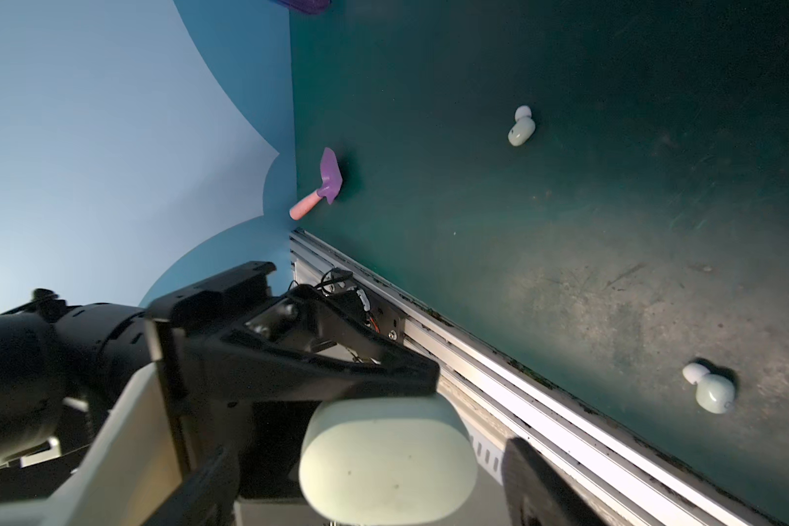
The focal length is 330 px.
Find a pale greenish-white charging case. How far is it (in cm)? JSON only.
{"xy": [386, 458], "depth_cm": 10.4}
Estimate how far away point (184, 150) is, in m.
0.600
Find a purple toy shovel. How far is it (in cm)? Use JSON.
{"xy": [328, 178], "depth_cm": 52.8}
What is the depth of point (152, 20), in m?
0.528
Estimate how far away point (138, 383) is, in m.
0.114
